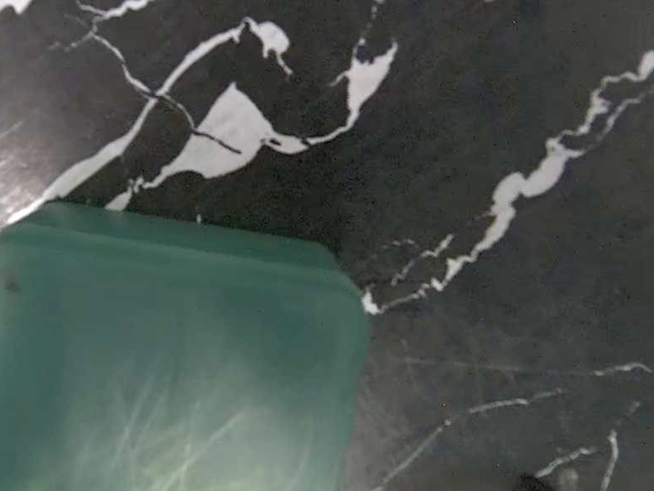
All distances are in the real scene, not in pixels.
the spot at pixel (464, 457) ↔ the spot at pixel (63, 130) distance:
11 centimetres
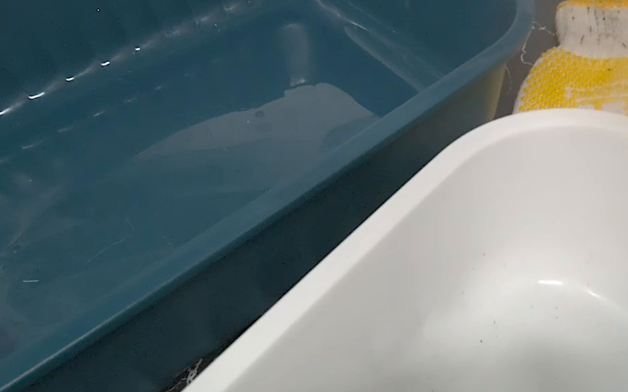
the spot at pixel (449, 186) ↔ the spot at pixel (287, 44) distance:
21 centimetres
